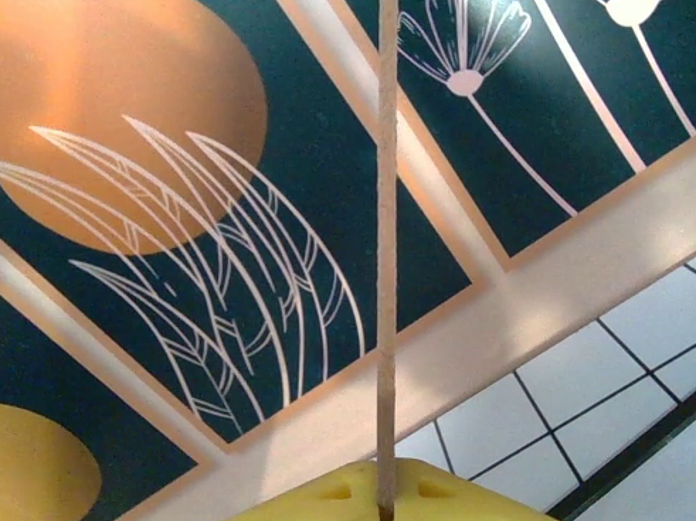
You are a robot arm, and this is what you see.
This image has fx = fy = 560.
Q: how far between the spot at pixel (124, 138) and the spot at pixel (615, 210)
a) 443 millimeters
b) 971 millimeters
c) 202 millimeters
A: a
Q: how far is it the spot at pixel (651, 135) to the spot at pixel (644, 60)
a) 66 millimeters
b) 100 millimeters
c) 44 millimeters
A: a
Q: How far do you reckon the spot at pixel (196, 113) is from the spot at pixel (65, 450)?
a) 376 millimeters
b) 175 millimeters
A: a
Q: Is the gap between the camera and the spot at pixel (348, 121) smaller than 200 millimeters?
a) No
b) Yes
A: a
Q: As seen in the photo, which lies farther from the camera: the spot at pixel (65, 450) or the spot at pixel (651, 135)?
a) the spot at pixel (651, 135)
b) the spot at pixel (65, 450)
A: b
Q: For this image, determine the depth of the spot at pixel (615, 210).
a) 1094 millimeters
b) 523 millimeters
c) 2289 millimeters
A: b
